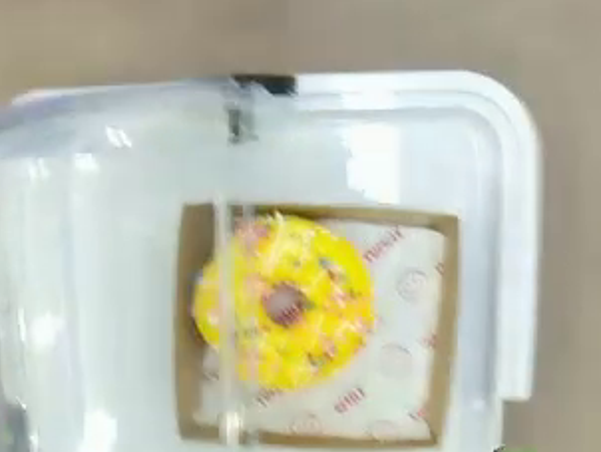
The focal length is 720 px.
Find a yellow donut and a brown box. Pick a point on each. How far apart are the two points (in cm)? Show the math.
Yellow donut: pixel (299, 311), depth ≈ 37.0 cm
Brown box: pixel (198, 218), depth ≈ 37.1 cm
Offset in the image plane ≈ 7.1 cm
Depth offset = 37.1 − 37.0 = 0.1 cm
Distance = √(offset in the image plane² + depth offset²) = √(7.1² + 0.1²) = 7.1 cm
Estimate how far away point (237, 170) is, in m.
0.389
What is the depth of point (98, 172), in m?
0.396
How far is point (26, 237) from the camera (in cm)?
40.5
